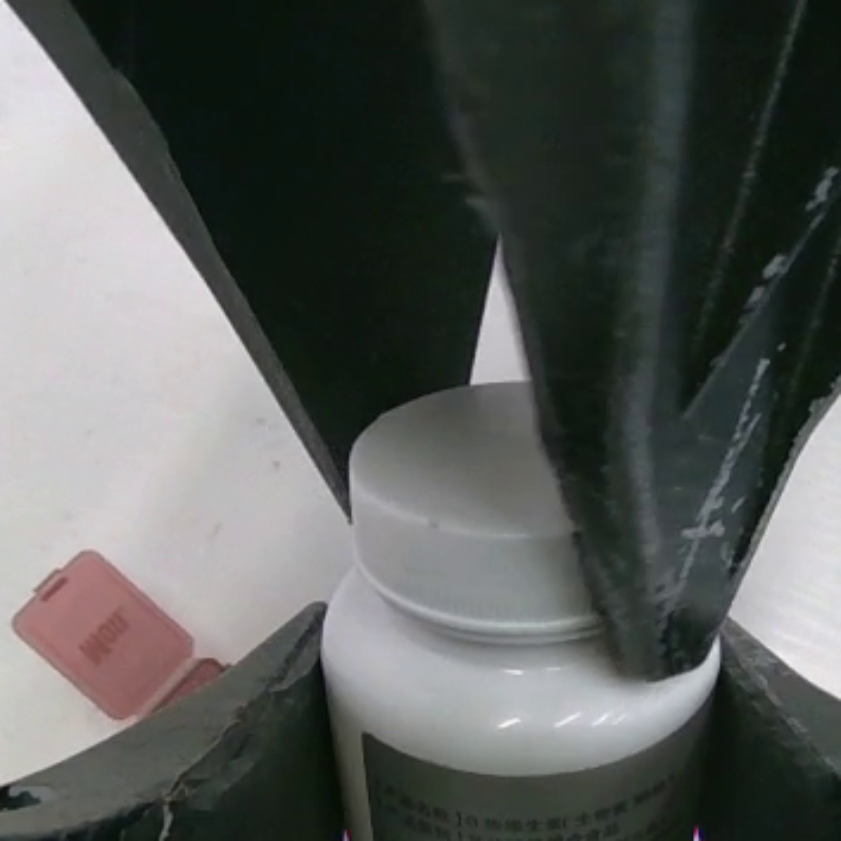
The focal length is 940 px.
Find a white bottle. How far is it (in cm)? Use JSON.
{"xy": [519, 778], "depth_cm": 10.0}
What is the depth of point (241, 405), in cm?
29.5
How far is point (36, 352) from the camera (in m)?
0.312
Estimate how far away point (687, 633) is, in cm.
9.8
